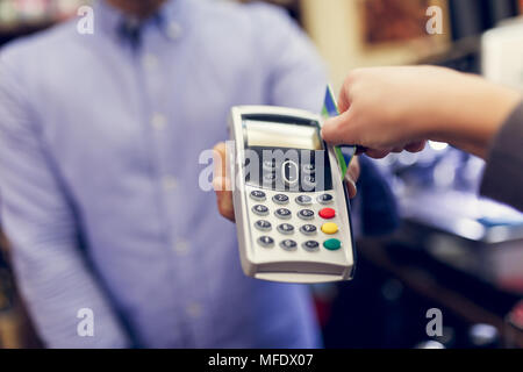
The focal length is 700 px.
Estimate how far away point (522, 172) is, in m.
0.489
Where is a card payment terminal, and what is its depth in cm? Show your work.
Pixel: (288, 197)
Endpoints: (263, 106), (312, 280)
Apparent size = √((312 − 263)² + (280 − 106)²) = 181 px
True size ≈ 15.1 cm
Depth = focal length × true size / apparent size = 700 × 15.1 / 181 = 58.4 cm
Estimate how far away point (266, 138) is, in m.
0.610
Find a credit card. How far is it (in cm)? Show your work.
Pixel: (330, 113)
Endpoints: (327, 86), (344, 178)
Apparent size = √((344 − 327)² + (178 − 86)²) = 94 px
True size ≈ 8.0 cm
Depth = focal length × true size / apparent size = 700 × 8.0 / 94 = 59.6 cm
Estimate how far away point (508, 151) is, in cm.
49.0
